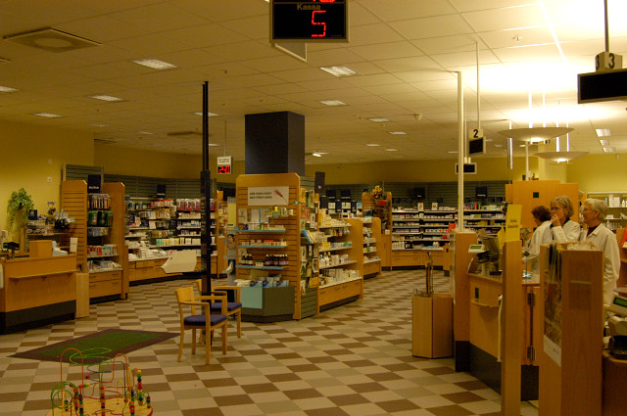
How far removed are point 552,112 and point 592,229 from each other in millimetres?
6041

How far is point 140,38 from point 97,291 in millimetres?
6617

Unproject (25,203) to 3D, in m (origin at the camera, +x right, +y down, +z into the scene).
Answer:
(-6.14, -0.10, 11.91)

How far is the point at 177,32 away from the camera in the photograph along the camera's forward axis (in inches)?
248

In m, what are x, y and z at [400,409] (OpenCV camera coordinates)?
(0.81, 1.88, 5.21)

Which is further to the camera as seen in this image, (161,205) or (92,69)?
(161,205)

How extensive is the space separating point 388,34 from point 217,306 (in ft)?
13.5

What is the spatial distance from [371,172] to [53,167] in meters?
12.9

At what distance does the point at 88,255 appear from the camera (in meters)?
11.5

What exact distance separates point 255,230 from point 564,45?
17.8ft

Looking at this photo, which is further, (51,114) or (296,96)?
(51,114)

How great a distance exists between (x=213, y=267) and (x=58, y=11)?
1061 centimetres

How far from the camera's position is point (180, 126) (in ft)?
43.3

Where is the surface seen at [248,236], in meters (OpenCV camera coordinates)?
(-1.15, 0.50, 9.83)

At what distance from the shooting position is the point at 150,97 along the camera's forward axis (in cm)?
979

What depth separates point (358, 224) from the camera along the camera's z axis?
12.3m

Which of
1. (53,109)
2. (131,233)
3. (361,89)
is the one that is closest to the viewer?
(361,89)

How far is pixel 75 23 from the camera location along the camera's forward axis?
5977mm

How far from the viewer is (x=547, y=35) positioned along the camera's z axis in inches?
250

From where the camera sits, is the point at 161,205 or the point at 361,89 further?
the point at 161,205

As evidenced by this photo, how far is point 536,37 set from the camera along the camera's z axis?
641 cm

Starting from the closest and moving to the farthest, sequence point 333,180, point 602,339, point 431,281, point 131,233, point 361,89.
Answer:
point 602,339 → point 431,281 → point 361,89 → point 131,233 → point 333,180

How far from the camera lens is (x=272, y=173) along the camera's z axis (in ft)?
33.2
